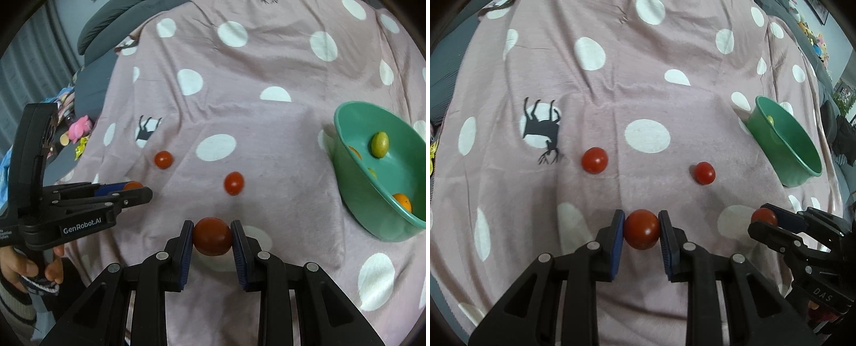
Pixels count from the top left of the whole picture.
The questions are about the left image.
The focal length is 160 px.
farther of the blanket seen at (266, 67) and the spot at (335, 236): the blanket seen at (266, 67)
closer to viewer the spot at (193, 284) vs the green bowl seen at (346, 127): the spot at (193, 284)
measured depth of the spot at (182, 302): 12.1 centimeters
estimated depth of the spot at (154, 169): 27.0 centimeters
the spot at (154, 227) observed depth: 17.0 centimeters
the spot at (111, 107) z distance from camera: 39.9 centimeters
